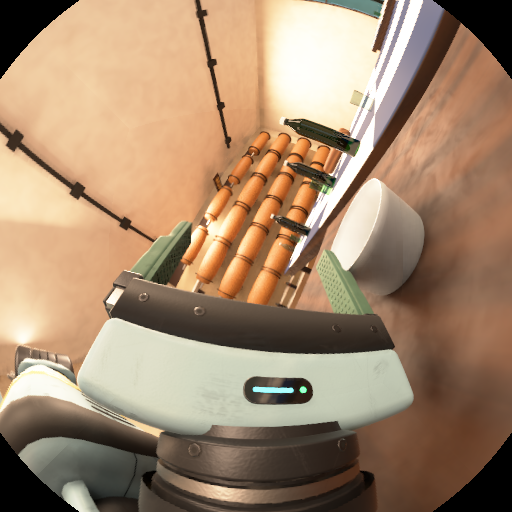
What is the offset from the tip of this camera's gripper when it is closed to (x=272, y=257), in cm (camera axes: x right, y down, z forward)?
(32.5, 3.8, 354.7)

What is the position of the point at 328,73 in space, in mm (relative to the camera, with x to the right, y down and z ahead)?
(1741, -4383, 2717)

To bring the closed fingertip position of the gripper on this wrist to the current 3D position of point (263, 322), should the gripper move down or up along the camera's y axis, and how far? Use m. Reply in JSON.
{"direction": "down", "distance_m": 0.031}

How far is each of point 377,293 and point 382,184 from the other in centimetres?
9.6

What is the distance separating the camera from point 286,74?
3208 mm

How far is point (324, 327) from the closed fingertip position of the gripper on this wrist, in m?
0.099

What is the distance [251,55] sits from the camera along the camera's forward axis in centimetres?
270.1

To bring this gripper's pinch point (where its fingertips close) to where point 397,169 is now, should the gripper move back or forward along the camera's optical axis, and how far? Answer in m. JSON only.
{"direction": "forward", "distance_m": 0.042}

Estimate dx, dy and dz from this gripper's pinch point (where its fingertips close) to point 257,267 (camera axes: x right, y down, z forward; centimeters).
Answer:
(3.2, 26.6, 404.1)

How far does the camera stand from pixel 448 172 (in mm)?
85

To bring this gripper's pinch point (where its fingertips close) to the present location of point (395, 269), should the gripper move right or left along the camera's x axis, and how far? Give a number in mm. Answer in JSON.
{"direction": "right", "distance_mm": 106}

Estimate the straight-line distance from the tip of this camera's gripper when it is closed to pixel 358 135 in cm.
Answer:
85.5

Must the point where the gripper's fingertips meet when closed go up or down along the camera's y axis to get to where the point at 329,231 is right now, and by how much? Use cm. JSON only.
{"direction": "up", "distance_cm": 7.2}

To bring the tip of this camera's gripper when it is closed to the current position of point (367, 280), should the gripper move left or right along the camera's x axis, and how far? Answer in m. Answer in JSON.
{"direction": "right", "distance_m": 0.088}

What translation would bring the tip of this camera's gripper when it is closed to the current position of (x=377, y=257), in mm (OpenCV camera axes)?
(86, 9, -36)

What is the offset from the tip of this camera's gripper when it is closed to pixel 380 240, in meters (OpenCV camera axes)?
(0.086, -0.003, -0.041)

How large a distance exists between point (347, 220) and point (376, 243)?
4.20 inches

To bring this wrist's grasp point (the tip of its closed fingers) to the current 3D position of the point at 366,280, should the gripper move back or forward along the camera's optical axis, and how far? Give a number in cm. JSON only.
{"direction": "back", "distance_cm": 2.1}

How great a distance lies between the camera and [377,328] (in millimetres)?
66
